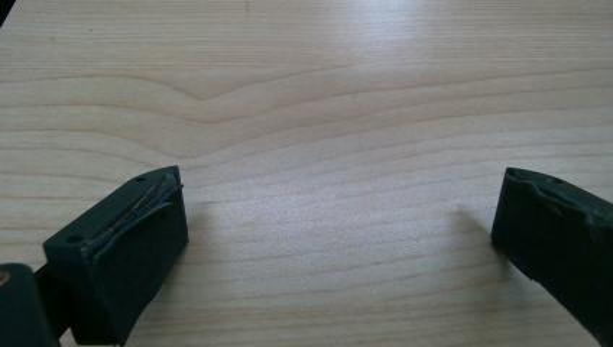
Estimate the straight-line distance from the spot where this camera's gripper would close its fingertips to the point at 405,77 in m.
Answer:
0.055

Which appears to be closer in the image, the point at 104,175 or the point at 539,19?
the point at 104,175

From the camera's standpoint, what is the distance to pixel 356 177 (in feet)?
0.345

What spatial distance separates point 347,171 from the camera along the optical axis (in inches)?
4.18

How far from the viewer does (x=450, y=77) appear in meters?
0.123

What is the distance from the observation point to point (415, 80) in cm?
12.2

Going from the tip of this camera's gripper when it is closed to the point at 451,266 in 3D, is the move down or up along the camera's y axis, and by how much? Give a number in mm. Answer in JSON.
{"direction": "down", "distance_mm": 20}

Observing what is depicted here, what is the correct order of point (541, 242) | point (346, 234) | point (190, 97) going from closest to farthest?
point (541, 242) → point (346, 234) → point (190, 97)

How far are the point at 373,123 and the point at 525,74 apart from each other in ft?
0.218

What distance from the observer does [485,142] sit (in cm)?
11.0

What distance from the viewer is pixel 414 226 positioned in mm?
98

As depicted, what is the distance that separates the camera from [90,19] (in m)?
0.138

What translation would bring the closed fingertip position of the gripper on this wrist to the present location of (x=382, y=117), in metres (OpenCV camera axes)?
(0.018, -0.028, 0.001)

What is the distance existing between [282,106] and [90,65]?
0.269ft

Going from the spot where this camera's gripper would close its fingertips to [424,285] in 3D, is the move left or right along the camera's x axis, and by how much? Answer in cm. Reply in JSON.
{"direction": "right", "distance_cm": 2.5}

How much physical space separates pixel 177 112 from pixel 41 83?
0.193 feet

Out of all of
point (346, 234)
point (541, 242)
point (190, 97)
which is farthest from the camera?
point (190, 97)

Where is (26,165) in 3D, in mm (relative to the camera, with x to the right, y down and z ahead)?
(-97, -3, 108)

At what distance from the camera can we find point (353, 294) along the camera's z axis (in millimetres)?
90

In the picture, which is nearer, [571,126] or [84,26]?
[571,126]

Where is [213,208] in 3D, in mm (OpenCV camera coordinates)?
(-30, 11, 101)

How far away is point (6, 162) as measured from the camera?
10.9 cm

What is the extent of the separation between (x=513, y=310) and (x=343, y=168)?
0.210ft

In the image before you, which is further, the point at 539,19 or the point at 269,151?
the point at 539,19

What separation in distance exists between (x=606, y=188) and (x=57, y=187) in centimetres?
18.3

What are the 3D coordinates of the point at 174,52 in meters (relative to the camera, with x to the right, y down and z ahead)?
(-0.055, -0.050, 0.129)
